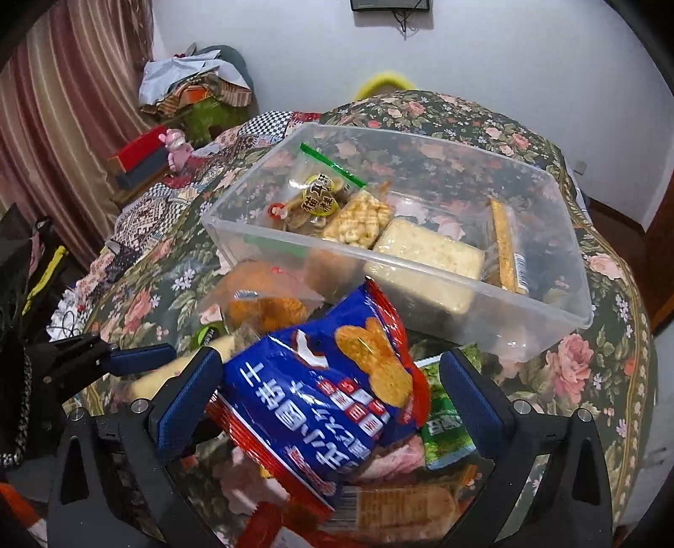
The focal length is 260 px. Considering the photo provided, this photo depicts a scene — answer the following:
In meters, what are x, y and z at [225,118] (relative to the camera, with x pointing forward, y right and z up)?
(1.286, -0.636, 0.986)

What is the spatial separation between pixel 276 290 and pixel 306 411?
0.070 metres

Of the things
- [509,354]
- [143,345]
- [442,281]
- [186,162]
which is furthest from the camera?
[186,162]

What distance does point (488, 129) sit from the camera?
450 mm

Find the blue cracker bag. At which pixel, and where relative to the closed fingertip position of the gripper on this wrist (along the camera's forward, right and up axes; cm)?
(333, 392), offset (-2.9, 0.1, -1.0)

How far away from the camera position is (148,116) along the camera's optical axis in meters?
1.140

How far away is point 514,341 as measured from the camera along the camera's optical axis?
0.431 ft

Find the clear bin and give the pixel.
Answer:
[421, 236]

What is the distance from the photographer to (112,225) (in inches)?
48.42

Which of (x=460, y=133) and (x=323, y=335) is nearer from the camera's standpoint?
(x=323, y=335)

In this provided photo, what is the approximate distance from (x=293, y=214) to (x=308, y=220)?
0.014 m

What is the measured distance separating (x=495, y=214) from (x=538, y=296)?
80mm

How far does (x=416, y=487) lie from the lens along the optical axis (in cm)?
10.0

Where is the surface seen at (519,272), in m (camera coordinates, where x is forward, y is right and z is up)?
(0.148, 0.133, 0.005)

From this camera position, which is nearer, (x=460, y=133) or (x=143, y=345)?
(x=143, y=345)

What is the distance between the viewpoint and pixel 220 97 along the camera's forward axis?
1.183m

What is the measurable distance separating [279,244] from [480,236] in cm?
17.2

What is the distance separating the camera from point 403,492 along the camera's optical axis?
0.321 ft

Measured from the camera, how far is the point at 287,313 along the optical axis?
5.37 inches
